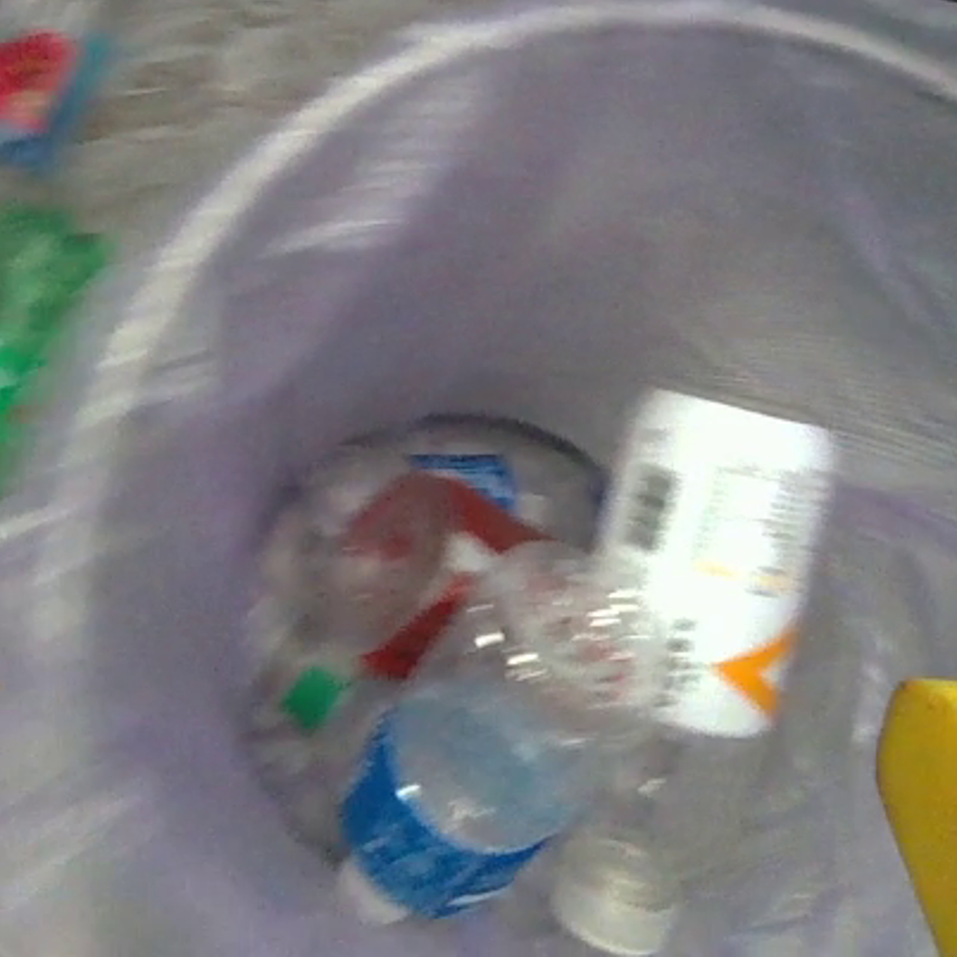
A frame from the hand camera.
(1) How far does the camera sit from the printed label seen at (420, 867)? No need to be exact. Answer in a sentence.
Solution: The printed label seen at (420, 867) sits 290 millimeters from the camera.
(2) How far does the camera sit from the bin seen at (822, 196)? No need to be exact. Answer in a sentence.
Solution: The bin sits 243 millimeters from the camera.
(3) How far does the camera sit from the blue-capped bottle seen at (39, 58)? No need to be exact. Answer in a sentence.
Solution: The blue-capped bottle seen at (39, 58) sits 425 millimeters from the camera.
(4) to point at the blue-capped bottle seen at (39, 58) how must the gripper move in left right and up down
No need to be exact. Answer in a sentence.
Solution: For a straight-on approach to the blue-capped bottle seen at (39, 58), shift the end effector 168 millimeters left and 24 millimeters up.
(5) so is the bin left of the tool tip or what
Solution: nope
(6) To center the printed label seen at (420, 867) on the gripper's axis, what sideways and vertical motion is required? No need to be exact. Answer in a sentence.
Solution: The alignment correction needed for the printed label seen at (420, 867) in the end effector's frame is 6 millimeters right and 189 millimeters down.
